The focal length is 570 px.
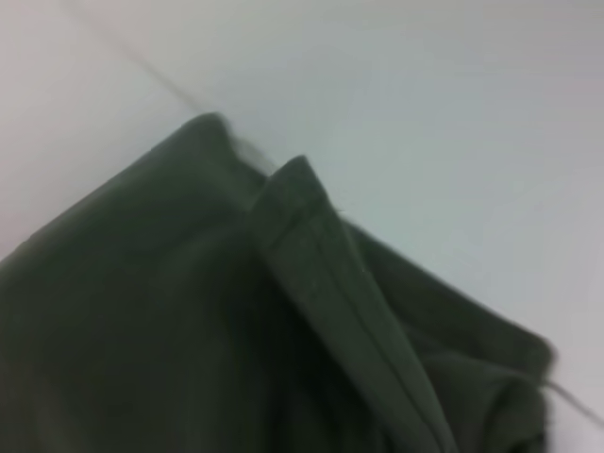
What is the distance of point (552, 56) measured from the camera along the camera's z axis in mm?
518

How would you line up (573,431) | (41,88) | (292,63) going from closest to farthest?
(573,431), (41,88), (292,63)

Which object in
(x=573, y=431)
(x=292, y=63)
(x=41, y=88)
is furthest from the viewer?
(x=292, y=63)

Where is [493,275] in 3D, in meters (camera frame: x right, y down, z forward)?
(0.111, 0.028, 0.344)

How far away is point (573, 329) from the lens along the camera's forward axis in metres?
0.332

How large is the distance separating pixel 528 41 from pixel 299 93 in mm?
247

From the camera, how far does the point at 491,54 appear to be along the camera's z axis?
49.7cm

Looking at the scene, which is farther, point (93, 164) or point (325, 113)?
point (325, 113)

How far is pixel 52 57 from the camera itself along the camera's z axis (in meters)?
0.374

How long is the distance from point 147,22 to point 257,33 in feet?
0.263

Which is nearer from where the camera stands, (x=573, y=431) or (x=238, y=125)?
(x=573, y=431)

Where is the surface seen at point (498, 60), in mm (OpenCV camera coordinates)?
(163, -143, 493)

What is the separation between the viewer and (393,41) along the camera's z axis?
1.557 feet

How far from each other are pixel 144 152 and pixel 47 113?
0.062 m

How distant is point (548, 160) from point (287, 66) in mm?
205

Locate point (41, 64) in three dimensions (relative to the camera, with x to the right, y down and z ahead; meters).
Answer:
(-0.170, -0.104, 0.368)

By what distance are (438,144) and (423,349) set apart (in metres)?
0.166

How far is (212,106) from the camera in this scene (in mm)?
380

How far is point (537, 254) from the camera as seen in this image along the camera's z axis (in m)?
0.363

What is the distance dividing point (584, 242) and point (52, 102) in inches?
13.74

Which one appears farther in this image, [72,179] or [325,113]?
[325,113]

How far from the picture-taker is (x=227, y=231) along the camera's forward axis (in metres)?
0.305

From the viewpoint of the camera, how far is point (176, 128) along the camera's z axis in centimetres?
35.8
